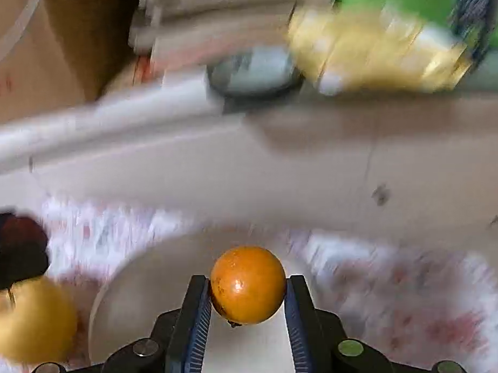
Q: What does the small orange @ [249, 279] measure across?
A: 1.0 inches
Q: Estimate the distance between the camera and the patterned cloth.
A: 10.0 inches
Q: What is the direct line distance between the patterned cloth @ [423, 306] and the small orange @ [249, 279]?
A: 8.8 inches
Q: i need the depth for the small orange @ [249, 279]
A: 4.3 inches
